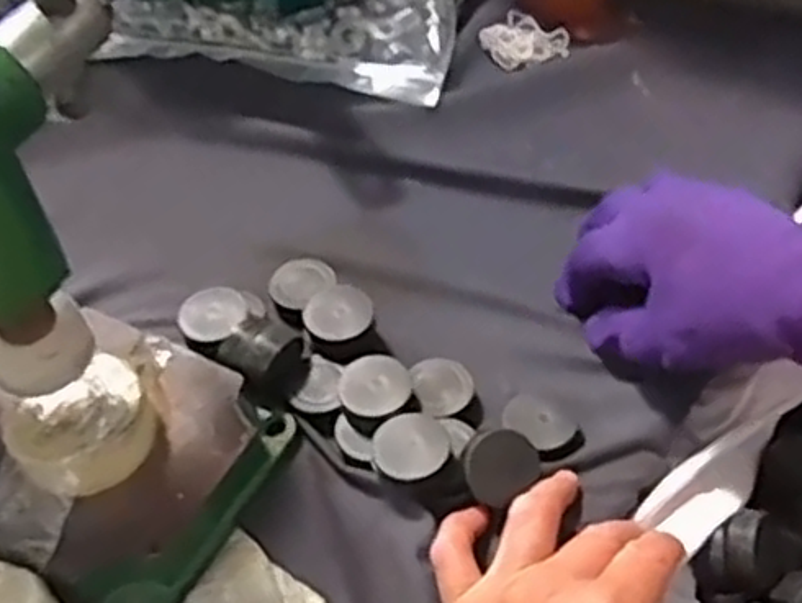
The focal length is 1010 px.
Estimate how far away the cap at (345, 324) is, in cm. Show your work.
Edge pixels: (328, 287), (352, 361)
Physical size: about 3.7 cm
Size in pixels = sqrt((352 - 328)^2 + (361 - 287)^2) = 78 px
Depth = focal length * physical size / size in pixels = 1010 * 3.7 / 78 = 47.9 cm
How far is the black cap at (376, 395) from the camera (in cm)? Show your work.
Edge pixels: (344, 413), (406, 368)
Physical size: about 3.5 cm
Size in pixels = sqrt((406 - 344)^2 + (413 - 368)^2) = 77 px
Depth = focal length * physical size / size in pixels = 1010 * 3.5 / 77 = 45.9 cm
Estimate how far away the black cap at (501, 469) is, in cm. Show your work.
Edge pixels: (471, 494), (529, 442)
Physical size: about 3.3 cm
Size in pixels = sqrt((529 - 471)^2 + (494 - 442)^2) = 78 px
Depth = focal length * physical size / size in pixels = 1010 * 3.3 / 78 = 42.7 cm
